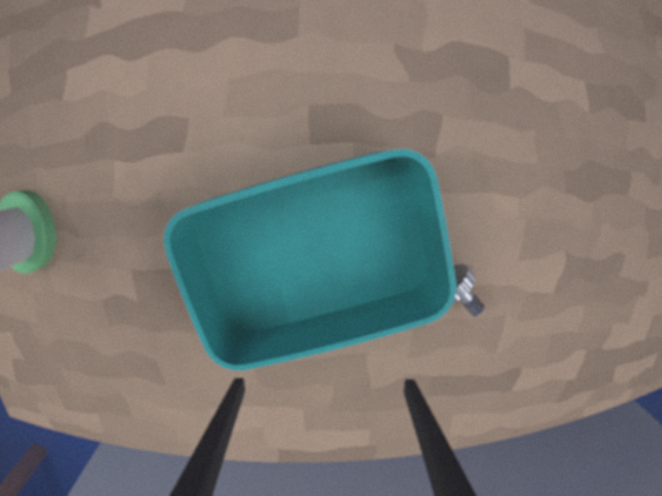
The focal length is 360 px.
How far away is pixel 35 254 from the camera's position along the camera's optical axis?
10.93 inches

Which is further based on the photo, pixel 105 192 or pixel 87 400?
pixel 87 400

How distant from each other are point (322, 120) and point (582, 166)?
0.278 m

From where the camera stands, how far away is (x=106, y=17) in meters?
0.246

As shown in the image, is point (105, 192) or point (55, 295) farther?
point (55, 295)

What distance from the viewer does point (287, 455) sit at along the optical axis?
1.222 ft

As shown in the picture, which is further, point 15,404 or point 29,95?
point 15,404

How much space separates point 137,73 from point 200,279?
19.9cm

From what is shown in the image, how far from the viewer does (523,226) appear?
0.319 meters

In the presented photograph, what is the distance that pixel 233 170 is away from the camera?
292 mm

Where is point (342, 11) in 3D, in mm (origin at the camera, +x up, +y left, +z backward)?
(206, -11, -263)

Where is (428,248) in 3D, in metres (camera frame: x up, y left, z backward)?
(-0.001, -0.084, -0.300)

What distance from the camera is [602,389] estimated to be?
15.26 inches

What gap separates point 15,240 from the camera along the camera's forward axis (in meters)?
0.244

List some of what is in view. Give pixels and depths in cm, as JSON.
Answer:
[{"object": "bin", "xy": [315, 259], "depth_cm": 31.2}, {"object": "bolt", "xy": [464, 287], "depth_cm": 29.0}]

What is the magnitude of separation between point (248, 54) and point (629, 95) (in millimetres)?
425

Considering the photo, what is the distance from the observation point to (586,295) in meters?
0.345

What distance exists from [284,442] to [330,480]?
1.076 feet
